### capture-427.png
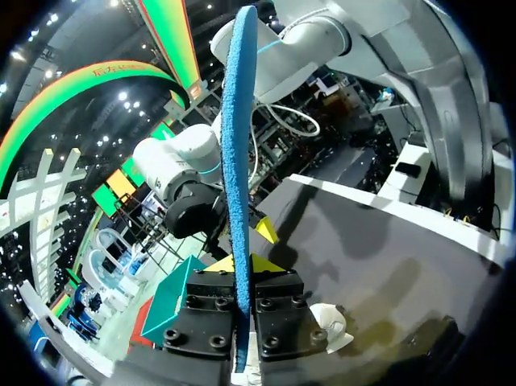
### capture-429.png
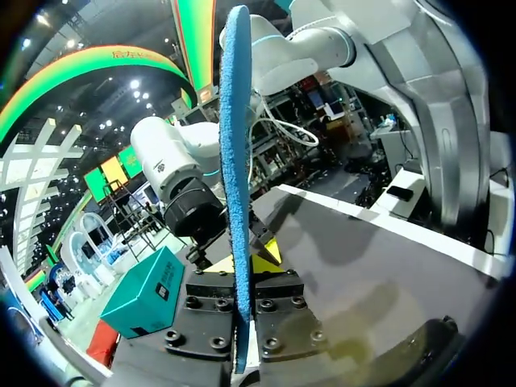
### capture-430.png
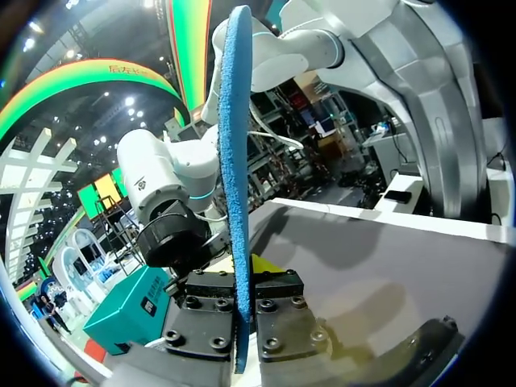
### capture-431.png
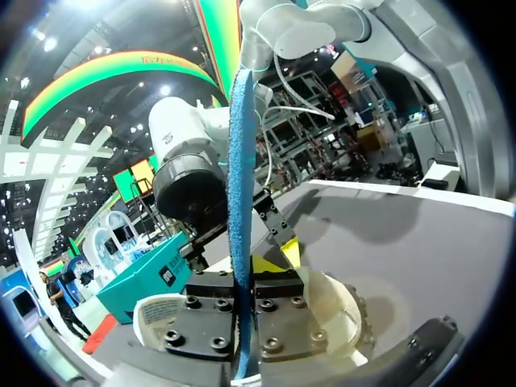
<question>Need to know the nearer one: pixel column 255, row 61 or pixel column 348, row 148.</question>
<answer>pixel column 255, row 61</answer>
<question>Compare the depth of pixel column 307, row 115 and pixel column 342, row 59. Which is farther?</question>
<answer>pixel column 342, row 59</answer>
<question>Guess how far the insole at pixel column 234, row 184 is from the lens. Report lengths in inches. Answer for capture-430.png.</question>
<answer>~2.6 inches</answer>
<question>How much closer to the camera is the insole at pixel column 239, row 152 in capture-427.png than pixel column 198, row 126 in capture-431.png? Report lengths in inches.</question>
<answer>7.4 inches</answer>
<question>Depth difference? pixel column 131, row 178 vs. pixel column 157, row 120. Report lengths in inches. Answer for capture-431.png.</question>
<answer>~212.4 inches</answer>
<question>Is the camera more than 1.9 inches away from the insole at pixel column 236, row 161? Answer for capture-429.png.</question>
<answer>yes</answer>
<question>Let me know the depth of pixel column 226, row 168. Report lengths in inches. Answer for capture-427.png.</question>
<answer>~2.6 inches</answer>
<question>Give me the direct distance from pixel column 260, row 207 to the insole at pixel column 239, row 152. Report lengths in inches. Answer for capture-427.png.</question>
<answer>~35.4 inches</answer>
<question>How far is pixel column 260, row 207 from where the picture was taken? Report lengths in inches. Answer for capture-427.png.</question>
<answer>~37.6 inches</answer>
